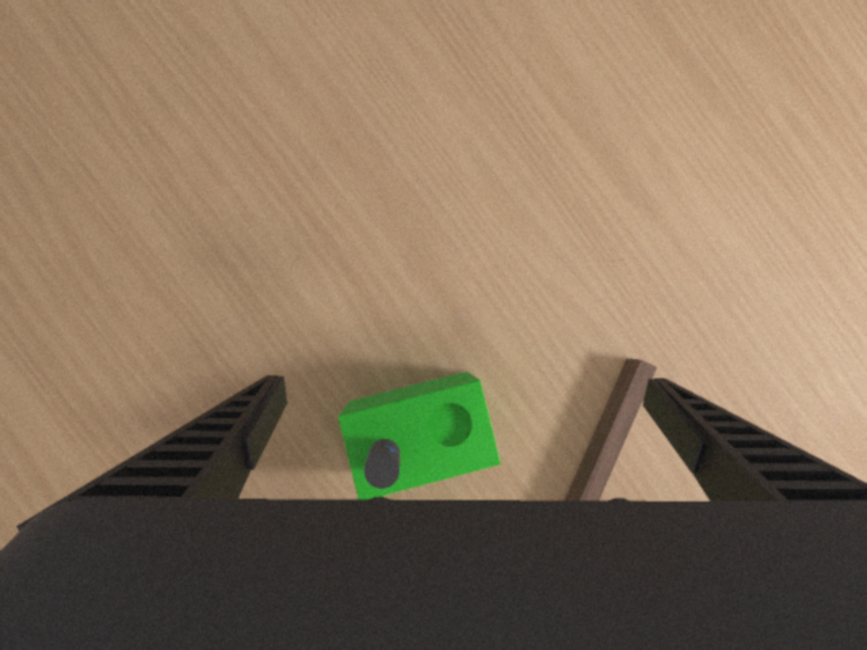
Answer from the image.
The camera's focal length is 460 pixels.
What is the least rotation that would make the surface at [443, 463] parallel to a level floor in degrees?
Around 0 degrees.
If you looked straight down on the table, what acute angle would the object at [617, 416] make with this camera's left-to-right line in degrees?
Around 65 degrees.
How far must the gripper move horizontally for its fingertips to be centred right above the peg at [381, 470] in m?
Around 0.060 m.
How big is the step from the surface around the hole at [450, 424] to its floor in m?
Around 0.006 m.
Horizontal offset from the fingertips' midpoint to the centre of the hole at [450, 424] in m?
Around 0.038 m.
